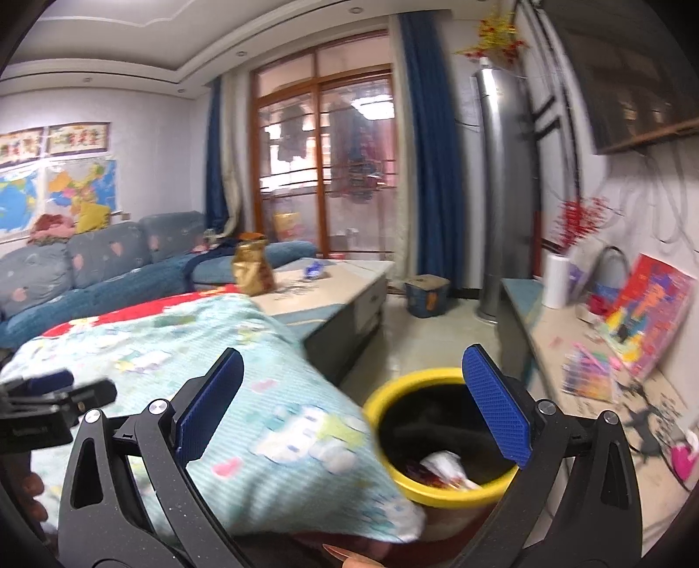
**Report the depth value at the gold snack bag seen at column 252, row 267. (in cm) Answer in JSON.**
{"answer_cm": 119}

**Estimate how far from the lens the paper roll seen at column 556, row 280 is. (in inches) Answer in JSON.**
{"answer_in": 31}

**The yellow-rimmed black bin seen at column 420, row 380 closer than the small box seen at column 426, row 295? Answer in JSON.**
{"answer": true}

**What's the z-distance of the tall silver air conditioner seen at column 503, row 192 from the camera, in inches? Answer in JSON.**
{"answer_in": 58}

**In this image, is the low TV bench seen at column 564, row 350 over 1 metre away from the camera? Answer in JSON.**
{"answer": false}

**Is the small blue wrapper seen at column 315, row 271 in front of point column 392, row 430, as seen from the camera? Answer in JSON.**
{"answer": false}

